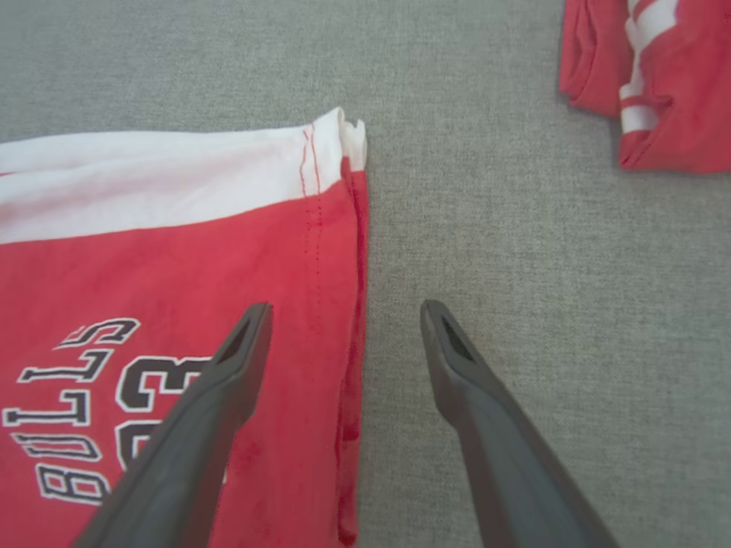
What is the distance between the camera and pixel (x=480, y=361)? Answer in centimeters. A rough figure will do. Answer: 9 cm
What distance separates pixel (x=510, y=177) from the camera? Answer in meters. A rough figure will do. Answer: 0.14 m
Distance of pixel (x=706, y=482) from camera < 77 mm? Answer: no
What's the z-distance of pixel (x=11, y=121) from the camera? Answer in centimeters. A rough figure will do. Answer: 18 cm
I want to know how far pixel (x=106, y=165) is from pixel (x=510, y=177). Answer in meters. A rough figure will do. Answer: 0.16 m
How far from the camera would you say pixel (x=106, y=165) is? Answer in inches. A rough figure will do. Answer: 6 in
